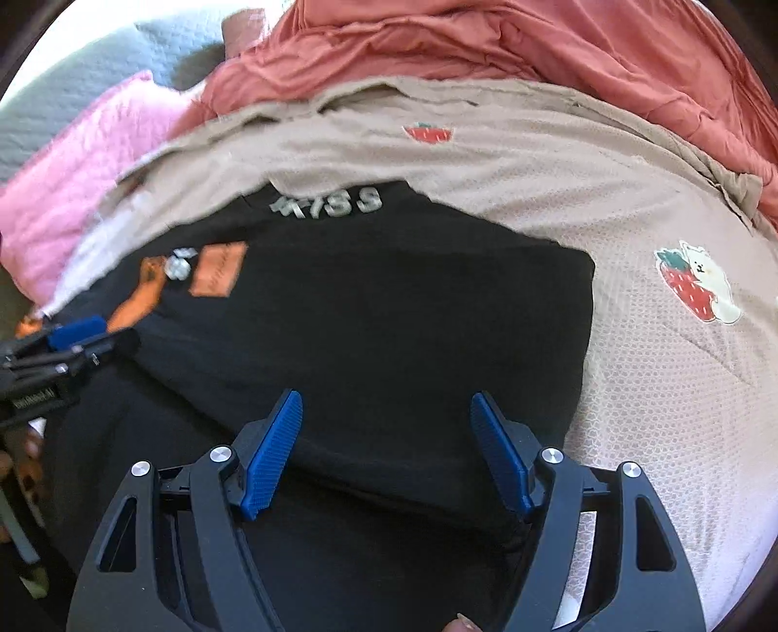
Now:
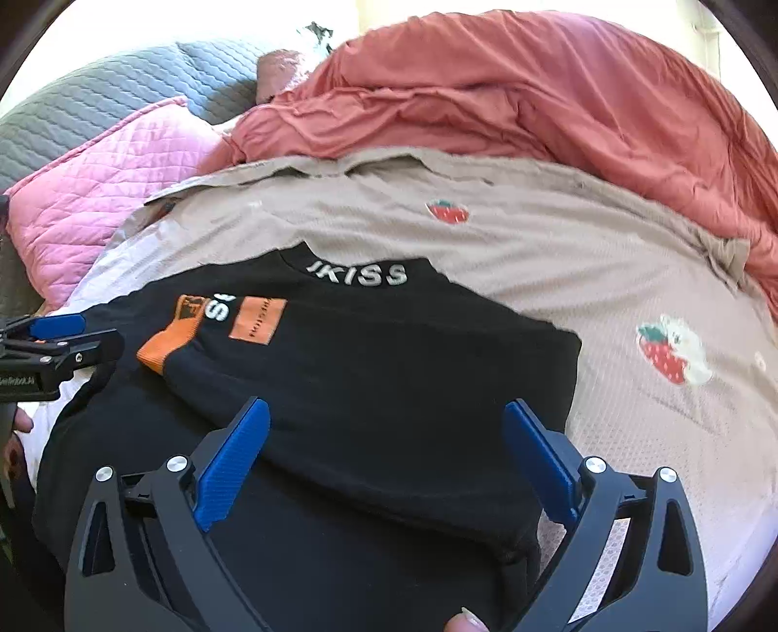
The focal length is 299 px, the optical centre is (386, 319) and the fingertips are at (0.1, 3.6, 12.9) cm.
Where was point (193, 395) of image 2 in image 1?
[155, 363]
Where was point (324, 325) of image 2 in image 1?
[286, 265]
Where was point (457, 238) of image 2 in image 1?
[440, 158]
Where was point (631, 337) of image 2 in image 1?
[650, 262]
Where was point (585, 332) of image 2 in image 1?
[596, 253]
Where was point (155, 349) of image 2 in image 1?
[120, 322]
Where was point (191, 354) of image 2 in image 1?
[154, 321]
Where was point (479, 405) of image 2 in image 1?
[472, 342]
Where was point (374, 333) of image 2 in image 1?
[342, 265]
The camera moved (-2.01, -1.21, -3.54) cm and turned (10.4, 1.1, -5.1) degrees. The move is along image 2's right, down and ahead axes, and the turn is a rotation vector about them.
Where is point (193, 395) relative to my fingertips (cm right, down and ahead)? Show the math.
Same point in image 1: (155, 363)
Lens distortion: too large to triangulate
Depth by eye ≈ 17.2 cm
Right of the camera ≈ -13.4 cm
Down from the camera ≈ 5.2 cm
Offset = (right, down, depth) - fingertips = (-13.4, 5.2, 17.2) - (0.1, 3.6, 12.9) = (-13.5, 1.6, 4.3) cm
Is that point where the fingertips would close? no
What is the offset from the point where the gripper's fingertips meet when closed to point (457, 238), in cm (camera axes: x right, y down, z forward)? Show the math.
Same point in image 1: (440, 158)
Lens distortion: too large to triangulate
Depth by eye ≈ 30.9 cm
Right of the camera ≈ 7.8 cm
Down from the camera ≈ -8.8 cm
Offset = (right, down, depth) - fingertips = (7.8, -8.8, 30.9) - (0.1, 3.6, 12.9) = (7.7, -12.4, 18.0) cm
Is that point where the fingertips would close? no
